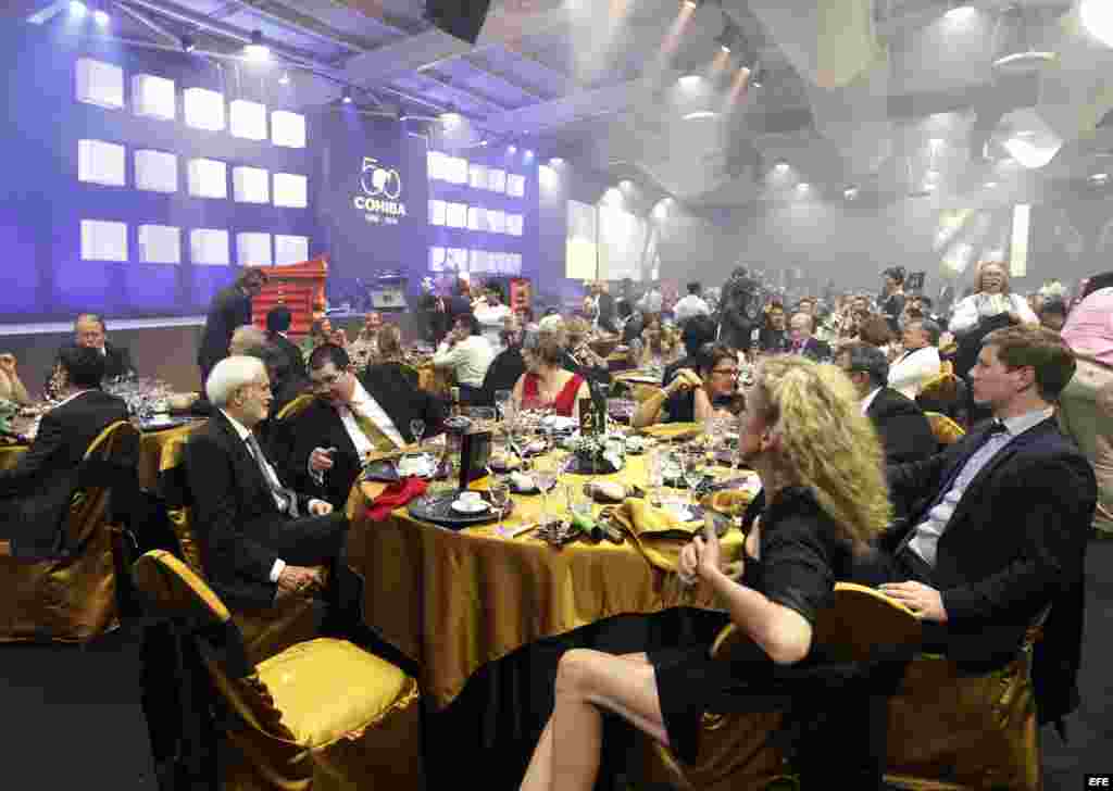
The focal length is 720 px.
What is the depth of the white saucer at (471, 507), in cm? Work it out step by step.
Edges: (452, 507), (489, 509)
Actual span ≈ 12.2 cm
Apparent span = √((489 − 452)² + (509 − 507)²) = 37 px
Depth = focal length × actual span / apparent span = 720 × 12.2 / 37 = 237.4 cm
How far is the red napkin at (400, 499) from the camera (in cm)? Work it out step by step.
Edges: (365, 511), (427, 481)
Actual span ≈ 23.7 cm
Apparent span = √((427 − 365)² + (511 − 481)²) = 69 px
Depth = focal length × actual span / apparent span = 720 × 23.7 / 69 = 247.3 cm
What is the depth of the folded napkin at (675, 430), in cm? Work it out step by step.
Edges: (641, 433), (704, 430)
Actual span ≈ 31.3 cm
Apparent span = √((704 − 641)² + (433 − 430)²) = 63 px
Depth = focal length × actual span / apparent span = 720 × 31.3 / 63 = 357.7 cm
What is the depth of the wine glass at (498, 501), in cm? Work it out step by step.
Edges: (493, 478), (506, 519)
Actual span ≈ 14.1 cm
Apparent span = √((506 − 493)² + (519 − 478)²) = 43 px
Depth = focal length × actual span / apparent span = 720 × 14.1 / 43 = 236.1 cm
